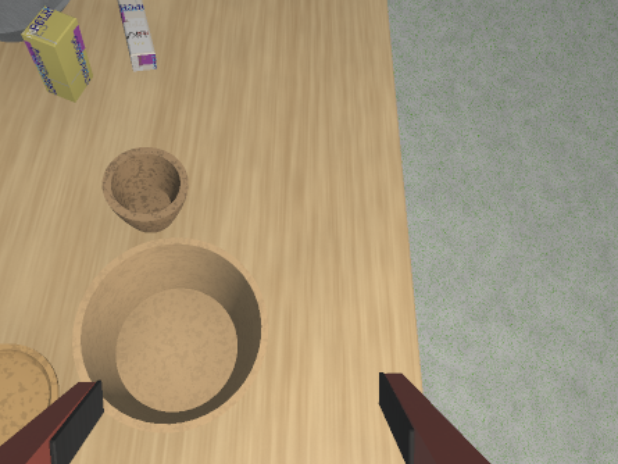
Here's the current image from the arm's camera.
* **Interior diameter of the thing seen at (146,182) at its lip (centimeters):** 4
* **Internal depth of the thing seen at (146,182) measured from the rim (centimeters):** 3
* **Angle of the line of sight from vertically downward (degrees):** 26
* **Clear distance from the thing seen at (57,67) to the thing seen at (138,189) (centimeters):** 7
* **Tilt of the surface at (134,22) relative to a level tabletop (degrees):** 0
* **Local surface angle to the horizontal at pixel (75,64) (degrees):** 90
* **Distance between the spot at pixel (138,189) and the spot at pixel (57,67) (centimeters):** 9
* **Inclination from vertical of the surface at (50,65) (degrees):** 0
